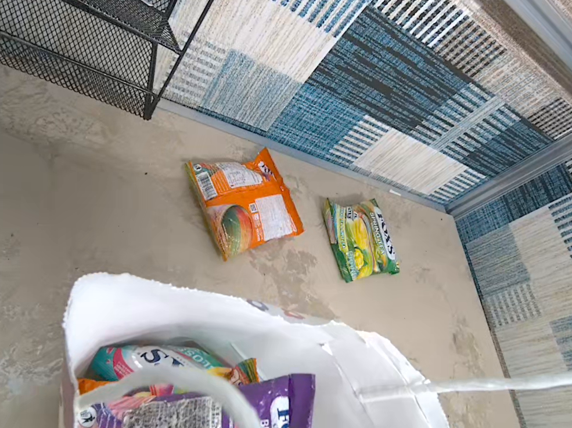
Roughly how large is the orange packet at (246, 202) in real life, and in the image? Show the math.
Physical span ≈ 11.6 cm
Edge pixels: (230, 162), (262, 243)
Span in the image = √((262 − 230)² + (243 − 162)²) = 87 px
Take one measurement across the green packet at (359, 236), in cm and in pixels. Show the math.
Physical span ≈ 11.5 cm
Edge pixels: (350, 205), (370, 274)
Span in the image = √((370 − 350)² + (274 − 205)²) = 72 px
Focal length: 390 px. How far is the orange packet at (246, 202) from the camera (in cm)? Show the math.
Distance from the camera = focal length × physical span ÷ span in the image = 390 × 11.6 ÷ 87 = 52.0 cm
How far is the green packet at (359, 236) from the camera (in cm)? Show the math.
Distance from the camera = focal length × physical span ÷ span in the image = 390 × 11.5 ÷ 72 = 62.3 cm
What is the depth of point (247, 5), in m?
0.51
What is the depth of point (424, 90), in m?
0.66
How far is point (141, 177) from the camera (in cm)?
50.3
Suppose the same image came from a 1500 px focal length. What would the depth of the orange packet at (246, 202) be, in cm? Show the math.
Distance from the camera = focal length × physical span ÷ span in the image = 1500 × 11.6 ÷ 87 = 200.0 cm
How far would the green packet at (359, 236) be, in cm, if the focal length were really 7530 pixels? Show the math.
Distance from the camera = focal length × physical span ÷ span in the image = 7530 × 11.5 ÷ 72 = 1202.7 cm
